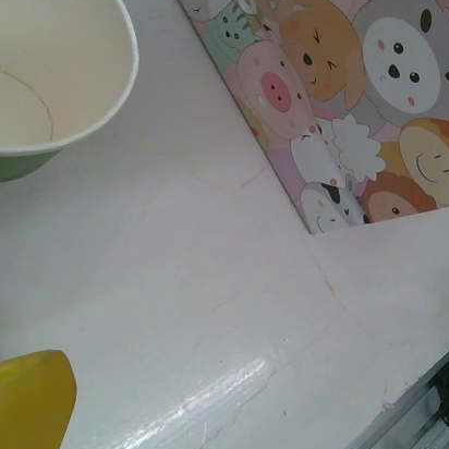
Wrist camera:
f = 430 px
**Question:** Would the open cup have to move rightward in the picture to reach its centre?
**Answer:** Yes.

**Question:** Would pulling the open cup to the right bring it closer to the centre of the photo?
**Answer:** Yes.

